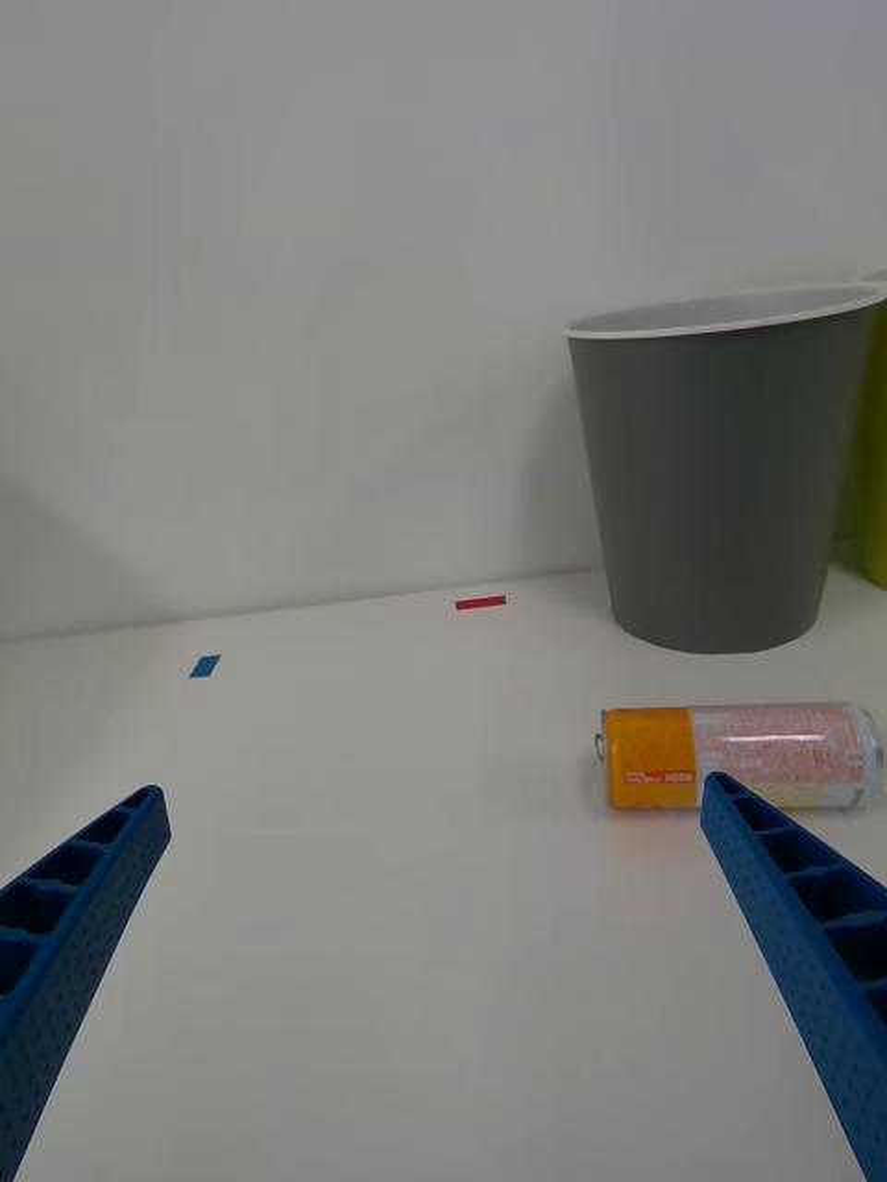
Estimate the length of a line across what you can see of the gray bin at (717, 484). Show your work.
Physical span ≈ 17.0 cm
Opposite edges: (591, 492), (848, 459)
Span in the image = √((848 − 591)² + (492 − 459)²) = 259 px
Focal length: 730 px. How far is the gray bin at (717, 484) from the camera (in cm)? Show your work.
Depth = focal length × physical span ÷ span in the image = 730 × 17.0 ÷ 259 = 47.9 cm
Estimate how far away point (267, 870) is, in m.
0.395
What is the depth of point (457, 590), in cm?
69.3
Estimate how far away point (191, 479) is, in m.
0.657
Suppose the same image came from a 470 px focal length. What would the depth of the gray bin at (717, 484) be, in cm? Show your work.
Depth = focal length × physical span ÷ span in the image = 470 × 17.0 ÷ 259 = 30.8 cm
